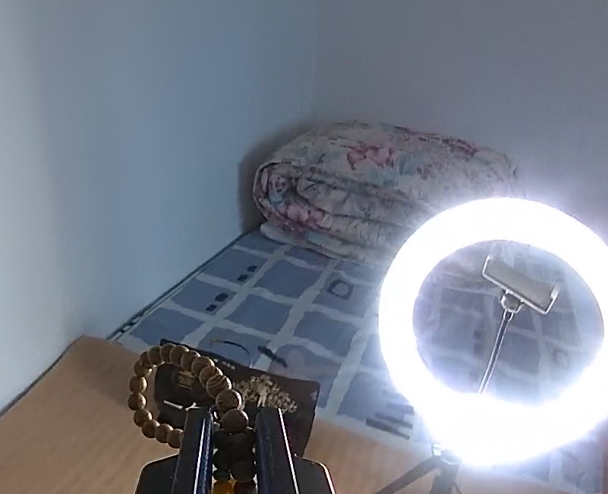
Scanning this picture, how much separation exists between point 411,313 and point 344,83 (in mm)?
1296

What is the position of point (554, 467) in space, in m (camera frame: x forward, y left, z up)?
(0.680, -0.464, -0.369)

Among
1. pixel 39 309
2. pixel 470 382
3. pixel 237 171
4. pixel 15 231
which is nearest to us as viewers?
pixel 15 231

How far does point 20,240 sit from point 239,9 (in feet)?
2.540

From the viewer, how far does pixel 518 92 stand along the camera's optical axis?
1.393 meters

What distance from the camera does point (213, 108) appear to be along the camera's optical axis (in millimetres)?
1060

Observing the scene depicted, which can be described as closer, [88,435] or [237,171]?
[88,435]

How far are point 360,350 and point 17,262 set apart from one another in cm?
66.3

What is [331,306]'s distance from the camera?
1.063 meters

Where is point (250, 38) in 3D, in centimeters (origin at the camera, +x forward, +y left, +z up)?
(113.3, 12.3, 54.9)

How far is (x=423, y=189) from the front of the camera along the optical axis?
3.700 feet

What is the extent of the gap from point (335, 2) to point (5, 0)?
121.9 centimetres

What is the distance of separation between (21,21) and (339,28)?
1.191m

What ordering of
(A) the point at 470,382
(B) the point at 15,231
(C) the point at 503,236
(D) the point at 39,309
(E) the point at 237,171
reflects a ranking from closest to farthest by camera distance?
(C) the point at 503,236, (B) the point at 15,231, (D) the point at 39,309, (A) the point at 470,382, (E) the point at 237,171

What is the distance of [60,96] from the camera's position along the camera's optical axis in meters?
0.626

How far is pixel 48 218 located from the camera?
2.194 ft

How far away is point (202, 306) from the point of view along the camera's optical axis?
3.322 feet

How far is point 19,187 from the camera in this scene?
1.952 ft

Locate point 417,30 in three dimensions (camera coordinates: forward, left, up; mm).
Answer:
(1424, -399, 727)

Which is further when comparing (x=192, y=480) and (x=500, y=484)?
(x=500, y=484)

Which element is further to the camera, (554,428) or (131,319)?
(131,319)

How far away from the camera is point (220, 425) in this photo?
115 mm

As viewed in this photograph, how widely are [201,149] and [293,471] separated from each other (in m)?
1.032
